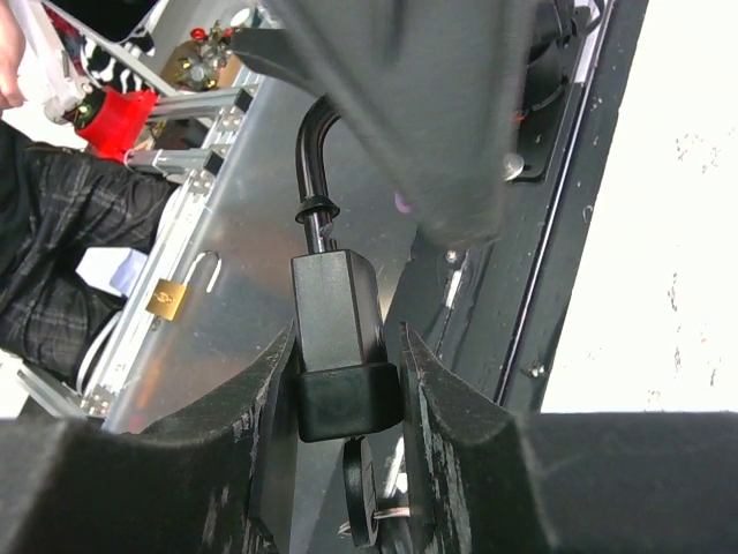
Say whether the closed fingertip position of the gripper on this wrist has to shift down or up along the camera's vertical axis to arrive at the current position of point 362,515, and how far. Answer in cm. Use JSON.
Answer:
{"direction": "down", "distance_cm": 4.3}

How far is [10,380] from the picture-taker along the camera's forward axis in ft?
2.453

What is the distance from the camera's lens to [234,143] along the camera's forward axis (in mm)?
702

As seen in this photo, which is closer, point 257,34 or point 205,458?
point 205,458

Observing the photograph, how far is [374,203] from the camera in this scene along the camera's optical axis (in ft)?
1.677

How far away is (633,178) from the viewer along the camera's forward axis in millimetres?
373

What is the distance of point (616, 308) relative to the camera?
34.5 cm

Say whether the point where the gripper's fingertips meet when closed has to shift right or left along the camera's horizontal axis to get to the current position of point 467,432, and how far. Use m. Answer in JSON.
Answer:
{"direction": "right", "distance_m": 0.020}

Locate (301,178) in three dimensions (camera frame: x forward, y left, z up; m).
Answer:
(0.132, 0.021, 0.029)

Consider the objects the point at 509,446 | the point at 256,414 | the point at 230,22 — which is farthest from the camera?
the point at 230,22

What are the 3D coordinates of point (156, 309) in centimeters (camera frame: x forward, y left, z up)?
(63.0, 30.2, -4.2)

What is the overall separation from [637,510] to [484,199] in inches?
2.33

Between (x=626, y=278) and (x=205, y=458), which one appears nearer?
(x=205, y=458)

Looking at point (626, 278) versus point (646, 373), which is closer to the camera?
point (646, 373)

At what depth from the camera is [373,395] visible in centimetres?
11.2

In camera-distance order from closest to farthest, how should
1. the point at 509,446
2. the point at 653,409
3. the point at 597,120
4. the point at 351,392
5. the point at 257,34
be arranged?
the point at 509,446, the point at 351,392, the point at 257,34, the point at 653,409, the point at 597,120

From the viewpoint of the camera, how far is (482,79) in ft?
0.254

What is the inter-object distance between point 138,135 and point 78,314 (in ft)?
1.158

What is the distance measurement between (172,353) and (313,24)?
0.596 m

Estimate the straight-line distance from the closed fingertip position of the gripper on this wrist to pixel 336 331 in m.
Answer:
0.035

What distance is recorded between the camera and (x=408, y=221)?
1.563 ft

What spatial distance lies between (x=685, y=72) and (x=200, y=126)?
713 mm

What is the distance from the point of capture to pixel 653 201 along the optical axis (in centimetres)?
35.9

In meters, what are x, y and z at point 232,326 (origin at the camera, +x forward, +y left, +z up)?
(0.559, 0.173, -0.057)

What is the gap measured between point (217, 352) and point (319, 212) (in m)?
0.474

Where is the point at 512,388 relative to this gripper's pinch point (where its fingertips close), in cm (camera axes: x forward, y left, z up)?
(21.7, -12.0, -6.9)

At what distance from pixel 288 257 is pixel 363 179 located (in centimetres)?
13.0
